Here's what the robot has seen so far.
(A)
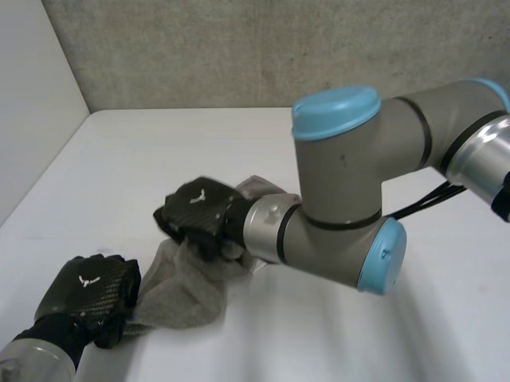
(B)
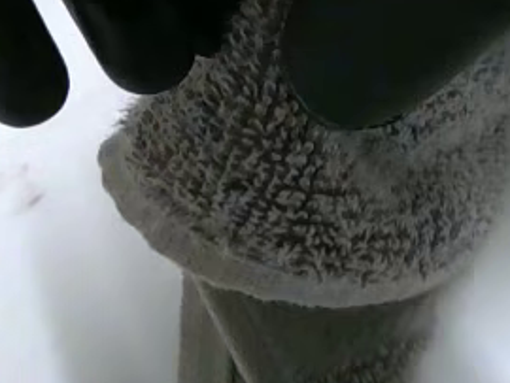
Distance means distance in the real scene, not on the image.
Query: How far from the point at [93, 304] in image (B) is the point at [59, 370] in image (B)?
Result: Approximately 2.3 centimetres
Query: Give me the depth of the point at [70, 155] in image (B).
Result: Approximately 29.9 centimetres
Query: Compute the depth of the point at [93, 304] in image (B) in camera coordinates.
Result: Approximately 23.8 centimetres
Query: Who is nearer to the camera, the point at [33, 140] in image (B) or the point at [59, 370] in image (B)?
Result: The point at [59, 370] in image (B)
